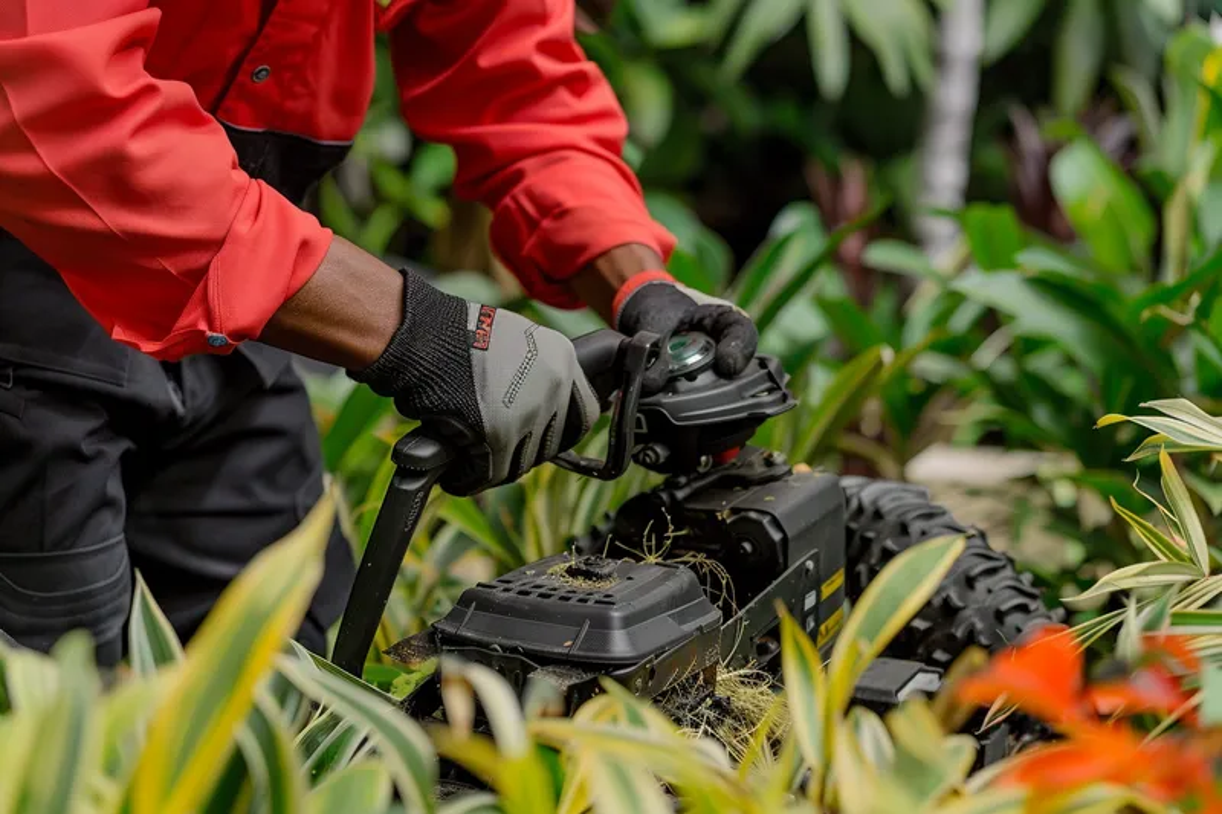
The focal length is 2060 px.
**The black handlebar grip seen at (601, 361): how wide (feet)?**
0.1 ft

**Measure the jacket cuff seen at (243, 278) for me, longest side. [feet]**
0.5 ft

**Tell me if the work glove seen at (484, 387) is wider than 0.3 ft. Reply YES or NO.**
YES

